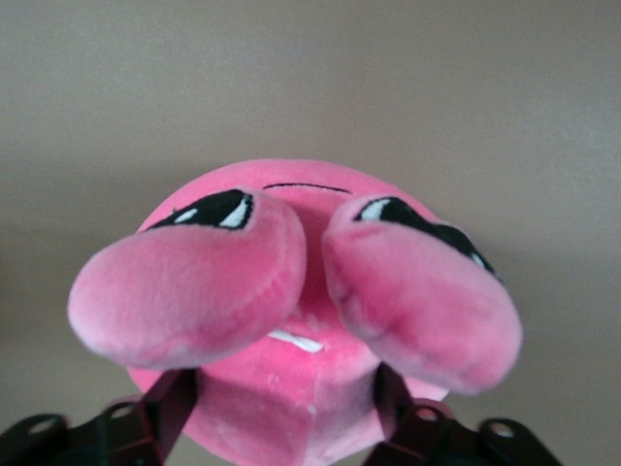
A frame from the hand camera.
up-down alignment to the toy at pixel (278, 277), tool frame ... 5.5 cm up
